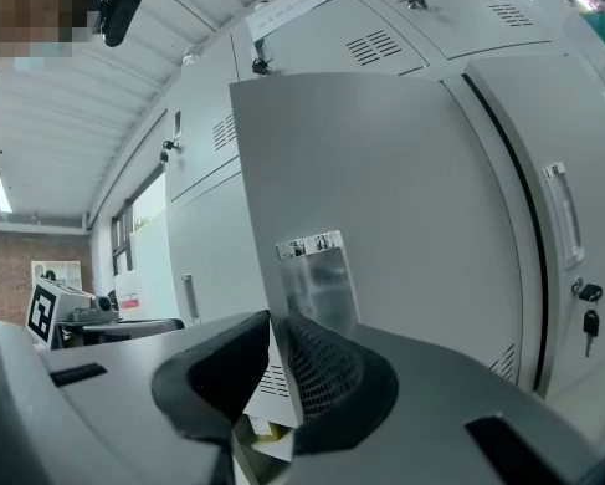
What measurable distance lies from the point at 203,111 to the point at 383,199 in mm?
442

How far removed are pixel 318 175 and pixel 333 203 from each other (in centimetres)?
2.2

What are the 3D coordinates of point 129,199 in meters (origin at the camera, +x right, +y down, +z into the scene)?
(-2.782, -0.646, 2.264)

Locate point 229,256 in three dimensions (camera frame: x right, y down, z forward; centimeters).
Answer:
(-12.2, 2.6, 30.2)

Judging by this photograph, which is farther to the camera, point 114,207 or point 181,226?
point 114,207

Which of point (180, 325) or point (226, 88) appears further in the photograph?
point (226, 88)

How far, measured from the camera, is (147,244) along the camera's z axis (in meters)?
1.988

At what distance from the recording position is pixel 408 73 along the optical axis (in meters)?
0.178

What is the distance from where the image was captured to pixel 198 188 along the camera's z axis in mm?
337

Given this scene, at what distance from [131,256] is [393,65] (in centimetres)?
338.4

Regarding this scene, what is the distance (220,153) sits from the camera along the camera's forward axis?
31.0cm

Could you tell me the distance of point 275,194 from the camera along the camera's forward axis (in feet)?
0.404

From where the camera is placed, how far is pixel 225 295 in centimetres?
30.8

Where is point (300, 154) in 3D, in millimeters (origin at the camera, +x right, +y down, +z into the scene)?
(-1, -63, 127)

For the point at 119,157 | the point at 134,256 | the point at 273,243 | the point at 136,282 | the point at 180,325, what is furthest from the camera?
the point at 134,256

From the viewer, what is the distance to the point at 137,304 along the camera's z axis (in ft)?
3.558

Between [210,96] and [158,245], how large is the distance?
2.161 meters

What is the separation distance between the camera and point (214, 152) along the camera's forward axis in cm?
31.7

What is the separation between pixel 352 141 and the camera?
0.443 ft

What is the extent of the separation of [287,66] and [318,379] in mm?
404

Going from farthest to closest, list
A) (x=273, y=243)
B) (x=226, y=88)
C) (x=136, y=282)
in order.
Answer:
(x=136, y=282)
(x=226, y=88)
(x=273, y=243)

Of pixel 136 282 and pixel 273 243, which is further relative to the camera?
pixel 136 282

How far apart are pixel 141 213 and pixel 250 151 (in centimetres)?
310.2
